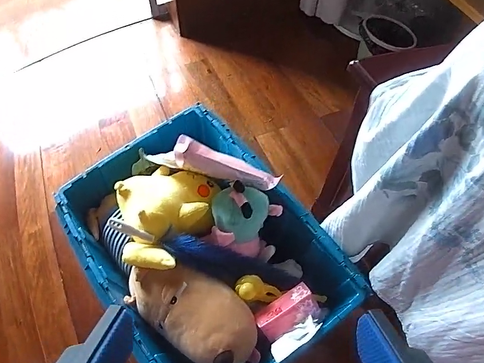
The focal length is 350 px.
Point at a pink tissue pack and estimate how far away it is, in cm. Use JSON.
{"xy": [295, 306], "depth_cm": 63.5}
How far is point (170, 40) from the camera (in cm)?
136.4
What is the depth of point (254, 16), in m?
1.41
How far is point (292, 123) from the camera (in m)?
1.17
